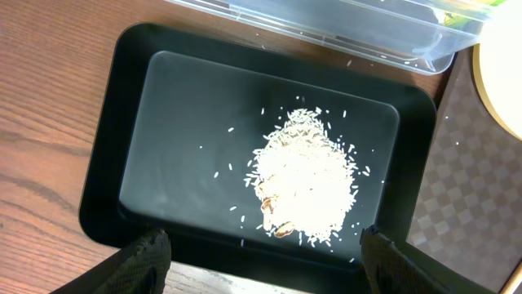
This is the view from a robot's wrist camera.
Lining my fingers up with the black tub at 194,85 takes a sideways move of 6.5 cm left.
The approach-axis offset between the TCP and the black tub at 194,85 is 18.2 cm.
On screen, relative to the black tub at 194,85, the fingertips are lower.
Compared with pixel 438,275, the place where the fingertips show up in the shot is higher.
